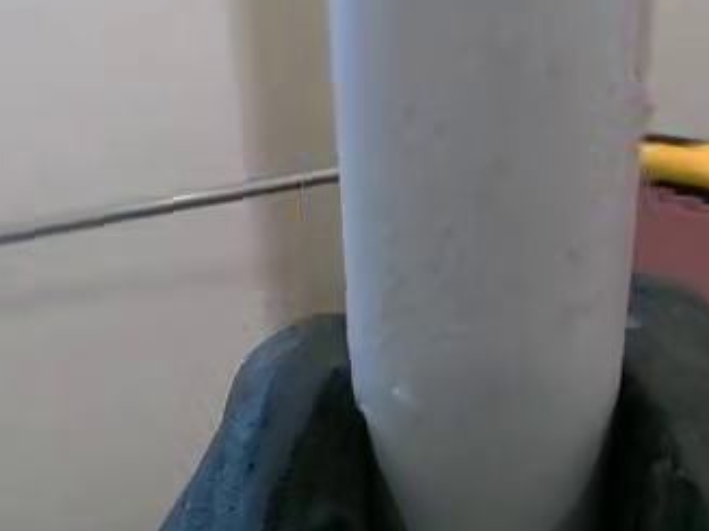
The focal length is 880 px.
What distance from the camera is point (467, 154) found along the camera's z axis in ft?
0.200

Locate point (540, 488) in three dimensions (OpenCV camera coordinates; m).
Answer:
(0.015, 0.018, 0.073)

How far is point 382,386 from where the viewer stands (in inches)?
2.75

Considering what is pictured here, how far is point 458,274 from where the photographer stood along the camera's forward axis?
65 millimetres

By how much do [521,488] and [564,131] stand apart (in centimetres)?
3.0

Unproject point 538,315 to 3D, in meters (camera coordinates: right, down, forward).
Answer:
(0.014, 0.004, 0.065)

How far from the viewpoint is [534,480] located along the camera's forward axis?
0.073 m

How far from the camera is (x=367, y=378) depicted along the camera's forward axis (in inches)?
2.78

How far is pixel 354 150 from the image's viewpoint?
0.066 m

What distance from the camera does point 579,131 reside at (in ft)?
0.200

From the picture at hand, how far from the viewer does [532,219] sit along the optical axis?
0.062m

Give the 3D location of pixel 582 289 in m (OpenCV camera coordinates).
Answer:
(0.017, 0.002, 0.065)

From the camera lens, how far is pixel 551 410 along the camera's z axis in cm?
6.9
